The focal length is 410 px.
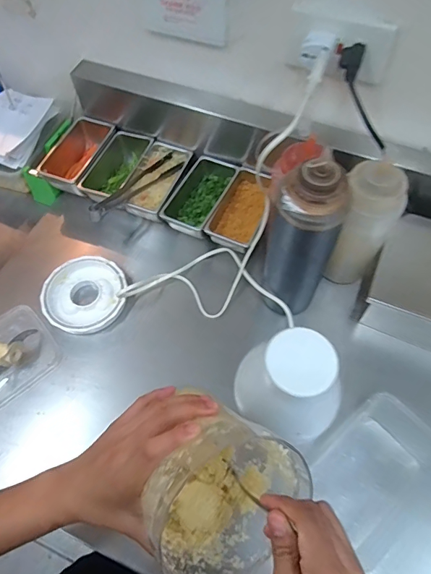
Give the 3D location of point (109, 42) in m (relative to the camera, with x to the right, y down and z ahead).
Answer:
(-0.159, -0.368, 0.620)

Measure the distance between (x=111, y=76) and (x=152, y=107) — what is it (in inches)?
3.39

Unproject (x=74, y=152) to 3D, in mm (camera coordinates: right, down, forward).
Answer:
(-249, -238, 731)

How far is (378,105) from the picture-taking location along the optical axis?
535 millimetres

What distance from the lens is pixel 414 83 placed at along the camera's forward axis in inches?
20.15

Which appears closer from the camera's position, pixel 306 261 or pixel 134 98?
pixel 306 261

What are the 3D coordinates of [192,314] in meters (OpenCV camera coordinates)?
(-0.034, 0.041, 0.614)

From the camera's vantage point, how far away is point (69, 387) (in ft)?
1.900

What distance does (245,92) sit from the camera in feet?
1.954

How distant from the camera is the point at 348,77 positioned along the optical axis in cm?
46.6

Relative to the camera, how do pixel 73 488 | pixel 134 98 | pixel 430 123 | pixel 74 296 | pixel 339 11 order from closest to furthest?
pixel 73 488 < pixel 339 11 < pixel 430 123 < pixel 74 296 < pixel 134 98

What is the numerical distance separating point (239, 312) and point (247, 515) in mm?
283

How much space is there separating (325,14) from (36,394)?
594mm

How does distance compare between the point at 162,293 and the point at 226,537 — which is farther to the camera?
the point at 162,293

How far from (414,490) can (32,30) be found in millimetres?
845

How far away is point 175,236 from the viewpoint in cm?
68.2

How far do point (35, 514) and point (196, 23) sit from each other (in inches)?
22.66

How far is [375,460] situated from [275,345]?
8.64 inches

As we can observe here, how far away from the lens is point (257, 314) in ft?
1.954

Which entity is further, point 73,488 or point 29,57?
point 29,57

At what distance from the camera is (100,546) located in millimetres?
498

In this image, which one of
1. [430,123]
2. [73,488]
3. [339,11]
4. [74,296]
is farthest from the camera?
[74,296]

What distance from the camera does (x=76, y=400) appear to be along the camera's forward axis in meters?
0.576
